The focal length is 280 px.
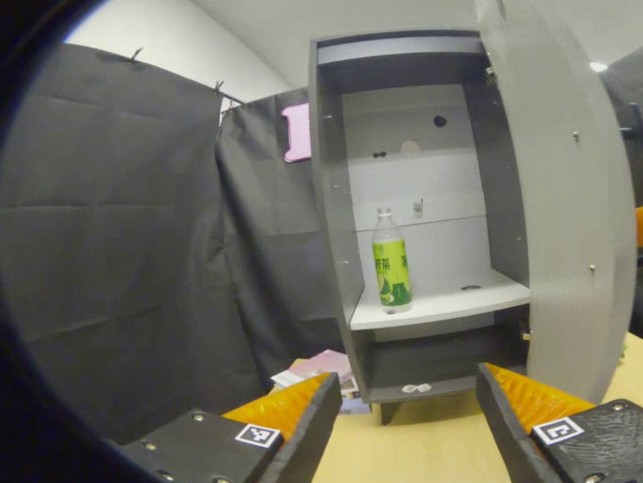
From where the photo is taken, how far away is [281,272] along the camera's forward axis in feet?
3.838

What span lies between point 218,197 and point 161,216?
32.8 centimetres

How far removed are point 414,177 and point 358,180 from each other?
15.7 centimetres

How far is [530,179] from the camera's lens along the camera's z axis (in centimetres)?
35.3

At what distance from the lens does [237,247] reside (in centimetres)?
121.2

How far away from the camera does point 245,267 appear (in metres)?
1.203

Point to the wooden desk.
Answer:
(434,453)

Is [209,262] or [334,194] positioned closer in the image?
[334,194]

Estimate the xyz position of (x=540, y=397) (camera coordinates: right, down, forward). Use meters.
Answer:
(0.086, 0.081, 0.074)

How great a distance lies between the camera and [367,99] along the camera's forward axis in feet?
2.355

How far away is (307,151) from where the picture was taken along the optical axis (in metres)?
1.200

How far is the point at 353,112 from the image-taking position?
0.734 m

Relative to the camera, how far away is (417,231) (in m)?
0.720

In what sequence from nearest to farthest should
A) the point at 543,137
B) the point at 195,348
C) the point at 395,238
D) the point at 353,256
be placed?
the point at 543,137, the point at 395,238, the point at 353,256, the point at 195,348

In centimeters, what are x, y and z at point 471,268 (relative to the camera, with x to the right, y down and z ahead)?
(41.3, 9.1, 69.0)

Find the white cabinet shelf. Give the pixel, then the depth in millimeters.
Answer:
(451,304), 498 millimeters

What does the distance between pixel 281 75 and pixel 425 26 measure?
2.887 metres

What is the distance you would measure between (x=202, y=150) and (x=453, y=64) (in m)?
1.130

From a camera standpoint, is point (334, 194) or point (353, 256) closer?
point (334, 194)
